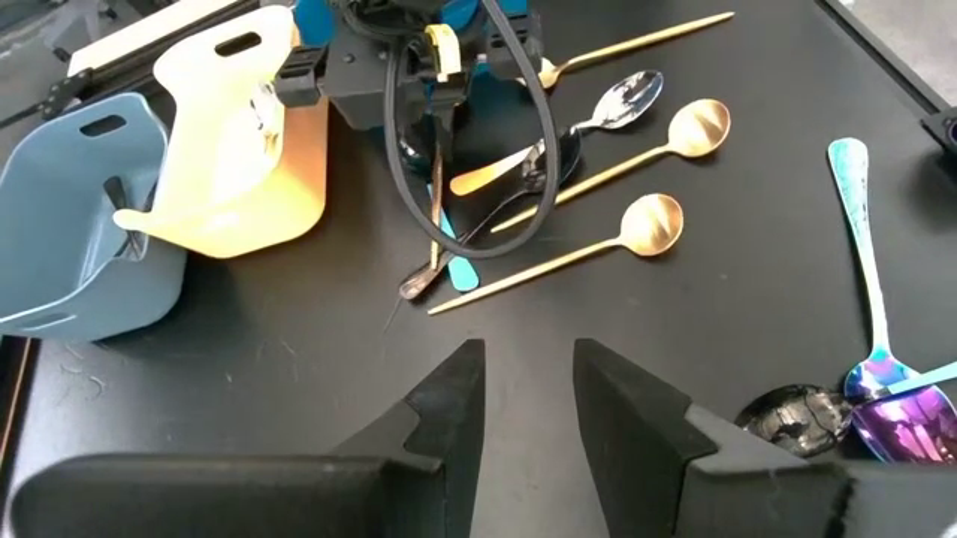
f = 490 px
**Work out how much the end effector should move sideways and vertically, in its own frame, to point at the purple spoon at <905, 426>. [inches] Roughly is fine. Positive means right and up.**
(7, -3)

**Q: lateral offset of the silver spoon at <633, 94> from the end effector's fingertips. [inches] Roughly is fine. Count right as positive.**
4

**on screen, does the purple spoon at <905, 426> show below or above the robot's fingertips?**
Below

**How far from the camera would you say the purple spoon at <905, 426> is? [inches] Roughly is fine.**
9

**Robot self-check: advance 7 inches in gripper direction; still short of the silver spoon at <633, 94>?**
Yep

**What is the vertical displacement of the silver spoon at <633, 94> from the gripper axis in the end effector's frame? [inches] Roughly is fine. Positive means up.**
2

